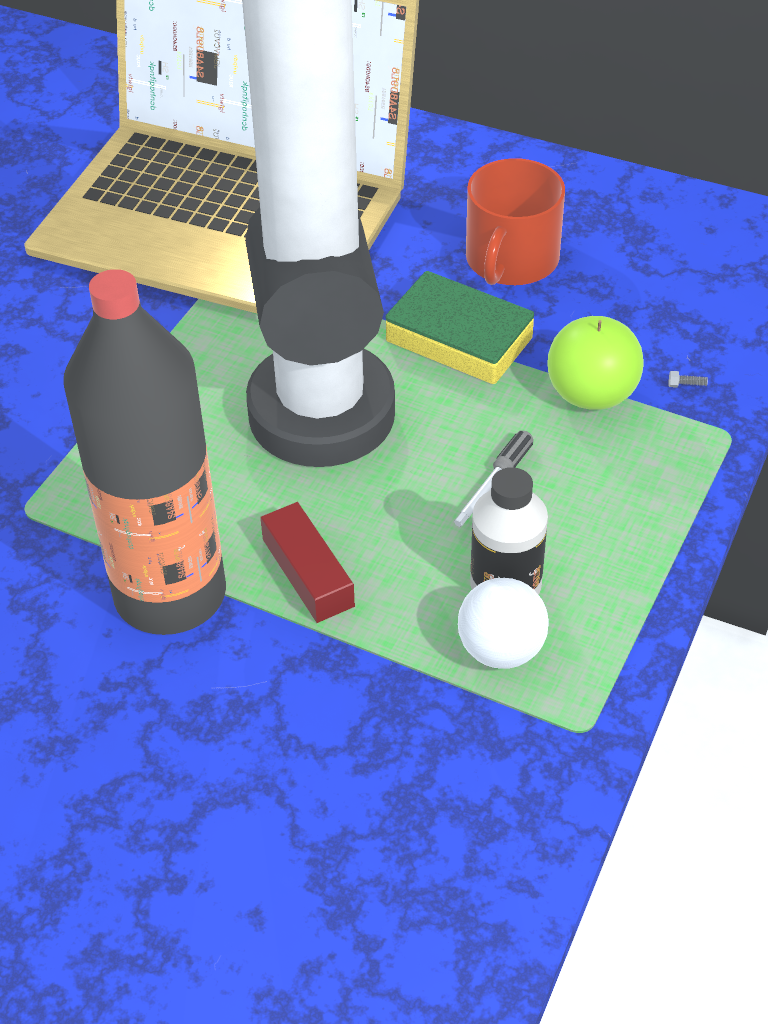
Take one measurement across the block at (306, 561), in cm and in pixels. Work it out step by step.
Real span ≈ 4.0 cm
Edge pixels: (286, 575), (328, 548)
Span in pixels = √((328 − 286)² + (575 − 548)²) = 50 px
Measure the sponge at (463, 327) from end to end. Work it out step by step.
Real span ≈ 11.7 cm
Edge pixels: (398, 301), (520, 350)
Span in pixels = √((520 − 398)² + (350 − 301)²) = 131 px
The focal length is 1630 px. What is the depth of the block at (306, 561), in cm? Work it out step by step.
Distance from the camera = focal length × real span ÷ span in pixels = 1630 × 4.0 ÷ 50 = 130.4 cm
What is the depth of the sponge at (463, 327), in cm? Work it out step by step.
Distance from the camera = focal length × real span ÷ span in pixels = 1630 × 11.7 ÷ 131 = 145.6 cm
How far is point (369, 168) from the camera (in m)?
1.57
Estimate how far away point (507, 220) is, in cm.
144.2
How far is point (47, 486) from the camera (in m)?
1.34
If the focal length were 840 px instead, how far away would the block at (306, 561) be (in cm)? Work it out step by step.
Distance from the camera = focal length × real span ÷ span in pixels = 840 × 4.0 ÷ 50 = 67.2 cm
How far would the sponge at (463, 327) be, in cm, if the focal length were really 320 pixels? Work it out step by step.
Distance from the camera = focal length × real span ÷ span in pixels = 320 × 11.7 ÷ 131 = 28.6 cm
